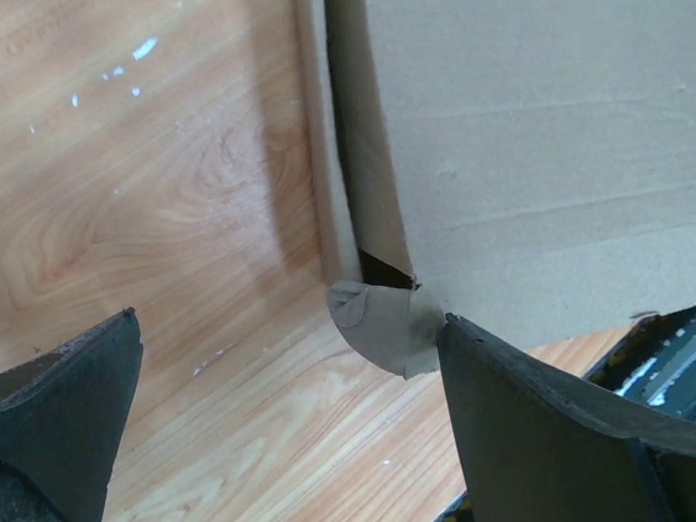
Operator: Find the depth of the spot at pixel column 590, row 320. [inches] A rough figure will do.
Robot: I'd estimate 7 inches.
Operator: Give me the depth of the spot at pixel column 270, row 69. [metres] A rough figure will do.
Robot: 0.18 metres.
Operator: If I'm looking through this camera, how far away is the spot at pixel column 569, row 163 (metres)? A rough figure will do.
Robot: Somewhere near 0.17 metres.
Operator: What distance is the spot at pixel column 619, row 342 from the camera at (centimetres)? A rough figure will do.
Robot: I'd say 27 centimetres.
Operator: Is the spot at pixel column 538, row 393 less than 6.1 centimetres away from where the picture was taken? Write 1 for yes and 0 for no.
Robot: 0
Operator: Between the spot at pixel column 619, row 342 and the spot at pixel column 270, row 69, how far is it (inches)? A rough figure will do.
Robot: Looks like 8 inches.
